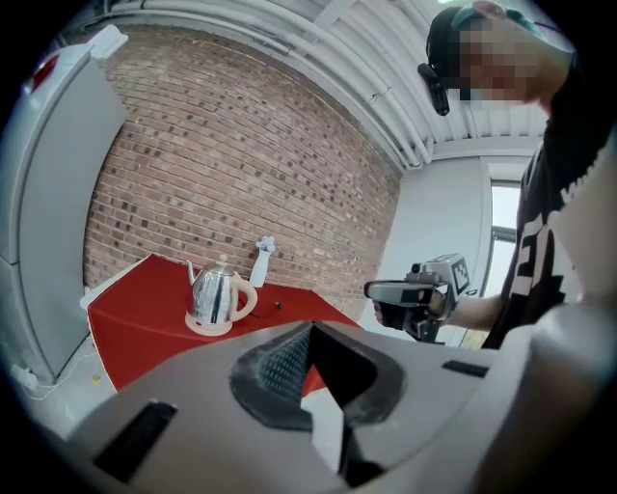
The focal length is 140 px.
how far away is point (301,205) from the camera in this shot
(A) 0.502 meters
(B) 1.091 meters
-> (B)
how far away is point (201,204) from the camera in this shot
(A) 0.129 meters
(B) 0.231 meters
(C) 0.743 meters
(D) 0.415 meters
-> (C)
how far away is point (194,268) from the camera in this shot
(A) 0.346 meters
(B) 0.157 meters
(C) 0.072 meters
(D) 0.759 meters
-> (D)
